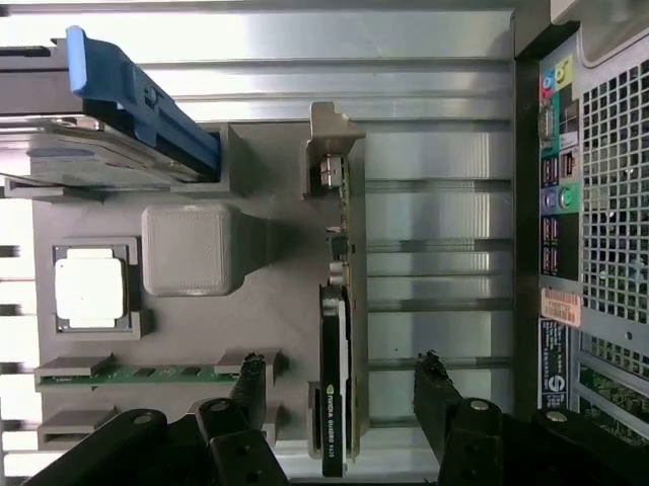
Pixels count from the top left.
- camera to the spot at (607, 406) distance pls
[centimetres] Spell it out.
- Twenty-one centimetres
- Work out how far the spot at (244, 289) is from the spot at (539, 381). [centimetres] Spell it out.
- Twenty centimetres
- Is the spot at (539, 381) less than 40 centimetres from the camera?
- Yes
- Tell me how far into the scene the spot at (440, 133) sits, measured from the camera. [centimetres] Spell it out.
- Twenty-six centimetres
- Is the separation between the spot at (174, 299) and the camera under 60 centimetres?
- Yes
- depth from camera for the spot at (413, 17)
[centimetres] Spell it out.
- Twenty-six centimetres
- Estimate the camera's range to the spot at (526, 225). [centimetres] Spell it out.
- Twenty-five centimetres
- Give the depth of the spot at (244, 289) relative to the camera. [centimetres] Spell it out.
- Twenty-six centimetres
